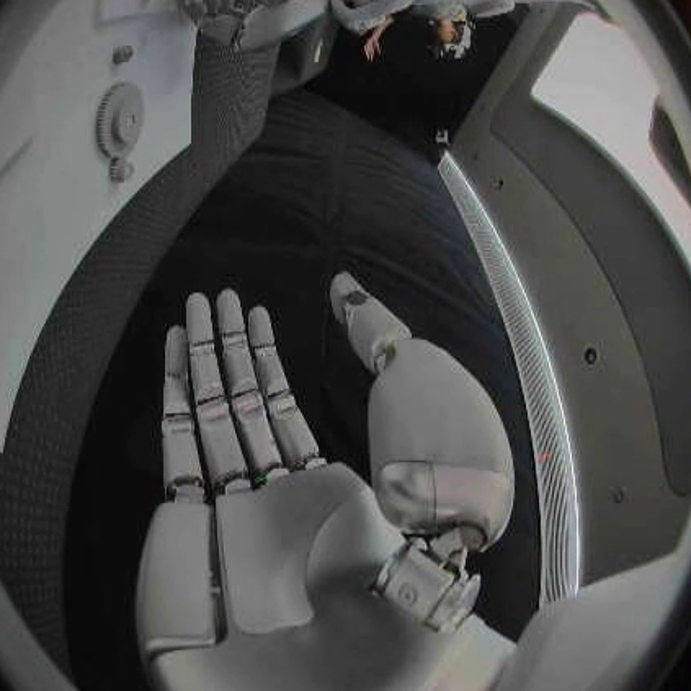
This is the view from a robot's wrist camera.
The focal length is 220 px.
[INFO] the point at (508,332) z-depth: 1.42 metres
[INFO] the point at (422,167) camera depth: 1.96 metres
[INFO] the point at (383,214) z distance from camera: 1.28 metres
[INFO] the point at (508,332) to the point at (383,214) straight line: 1.16 metres
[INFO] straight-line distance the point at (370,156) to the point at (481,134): 1.21 metres
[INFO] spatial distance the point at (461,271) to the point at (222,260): 1.51 metres
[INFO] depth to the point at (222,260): 0.75 metres
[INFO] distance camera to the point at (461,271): 1.46 metres
